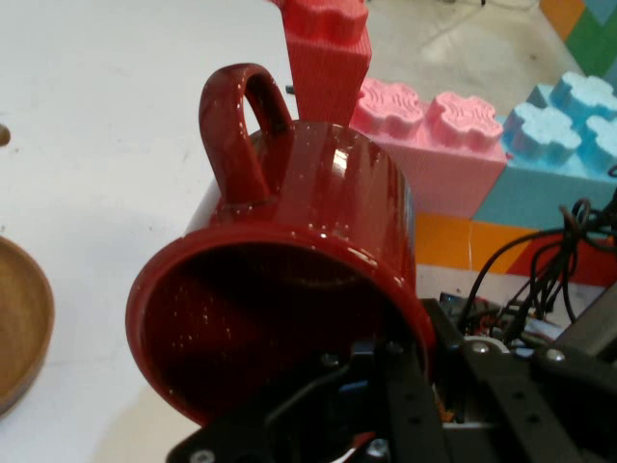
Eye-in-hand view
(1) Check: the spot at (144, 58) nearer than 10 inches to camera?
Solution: No
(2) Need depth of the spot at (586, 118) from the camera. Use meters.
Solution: 1.220 meters
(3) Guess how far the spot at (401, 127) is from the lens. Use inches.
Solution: 40.1 inches
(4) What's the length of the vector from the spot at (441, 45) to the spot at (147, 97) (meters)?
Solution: 1.876 meters
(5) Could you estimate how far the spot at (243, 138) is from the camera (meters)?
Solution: 0.143 meters
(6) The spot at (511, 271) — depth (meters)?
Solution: 1.350 meters
